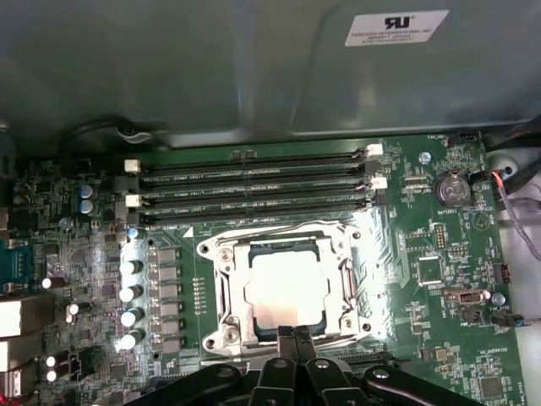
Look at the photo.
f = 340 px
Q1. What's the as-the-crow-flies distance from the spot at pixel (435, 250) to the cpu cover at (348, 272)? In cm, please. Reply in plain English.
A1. The actual distance between the spot at pixel (435, 250) and the cpu cover at (348, 272) is close to 6.1cm.

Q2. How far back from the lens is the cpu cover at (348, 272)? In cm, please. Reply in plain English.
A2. The cpu cover at (348, 272) has a depth from the camera of 20.1cm.

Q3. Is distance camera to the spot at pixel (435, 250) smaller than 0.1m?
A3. No

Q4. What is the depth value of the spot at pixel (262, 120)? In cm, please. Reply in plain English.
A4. The estimated depth of the spot at pixel (262, 120) from the camera is 18.5cm.

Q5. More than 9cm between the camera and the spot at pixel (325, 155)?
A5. Yes

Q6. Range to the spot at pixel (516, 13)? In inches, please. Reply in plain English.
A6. Looking through the camera, the spot at pixel (516, 13) is about 4.2in away.

